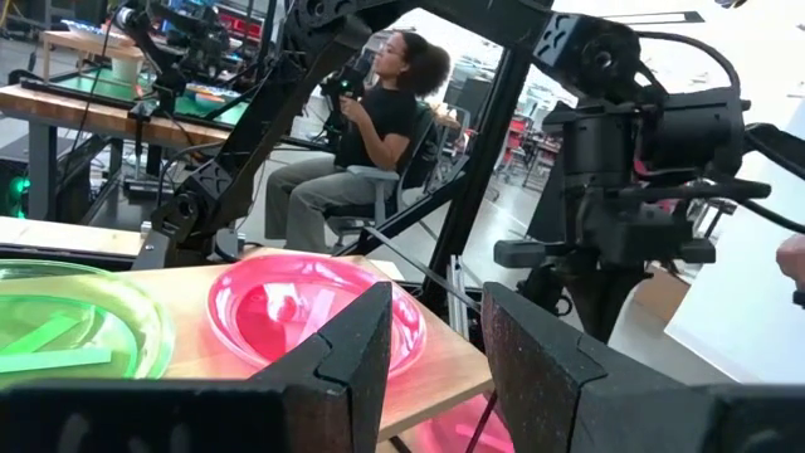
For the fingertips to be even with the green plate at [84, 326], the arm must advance 10.1 cm.
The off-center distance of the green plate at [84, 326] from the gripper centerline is 19.4 cm left.
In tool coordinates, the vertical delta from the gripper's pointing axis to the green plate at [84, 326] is 7.6 cm down.
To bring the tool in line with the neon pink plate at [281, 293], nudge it left.
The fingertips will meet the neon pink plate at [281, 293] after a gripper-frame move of 10.5 cm left, 9.6 cm down and 17.8 cm forward.
